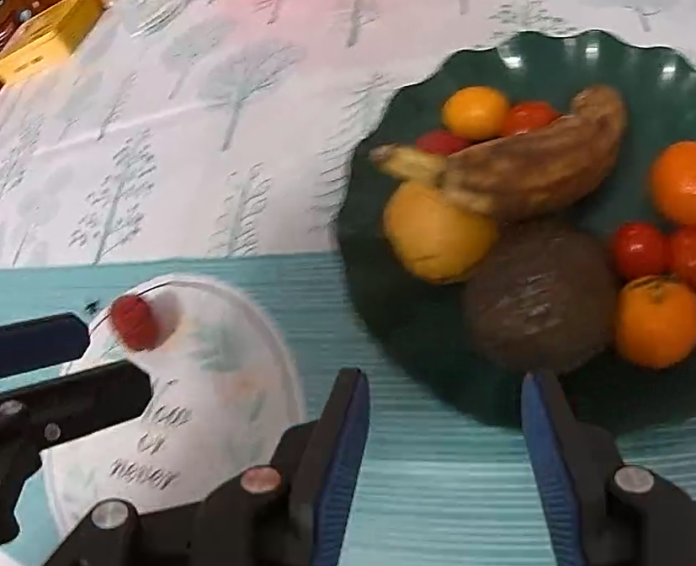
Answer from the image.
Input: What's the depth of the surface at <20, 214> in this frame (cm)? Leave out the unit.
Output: 43.6
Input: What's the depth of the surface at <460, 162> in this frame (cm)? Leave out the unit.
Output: 19.0
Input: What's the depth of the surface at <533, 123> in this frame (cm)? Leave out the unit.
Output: 24.0
